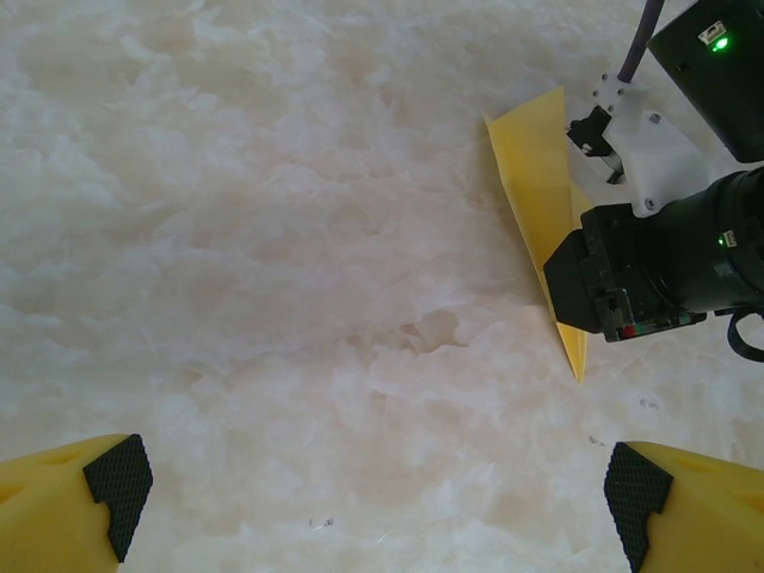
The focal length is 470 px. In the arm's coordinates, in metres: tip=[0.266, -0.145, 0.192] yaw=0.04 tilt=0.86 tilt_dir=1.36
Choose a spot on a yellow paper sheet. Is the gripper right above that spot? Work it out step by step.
Yellow paper sheet: at (529, 140)
Spot straight below the gripper: (287, 467)
Error right in the image ≈ 0.153 m
Error up in the image ≈ 0.222 m
Image right, in the arm's axes = (cos(yaw), sin(yaw)) = (cos(0.04), sin(0.04)) = (0.999, 0.040)
Image up, in the arm's axes = (-sin(yaw), cos(yaw)) = (-0.040, 0.999)
Move = error right × image right + error up × image up = 0.153 × (0.999, 0.040) + 0.222 × (-0.040, 0.999) = (0.144, 0.228) m
Target = tip + move = (0.266, -0.145) + (0.144, 0.228) = (0.410, 0.083) m
Length of the move = √(0.144² + 0.228²) = 0.270 m
Lined up (within 0.02 m)? 0.270 ≥ 0.02, so no
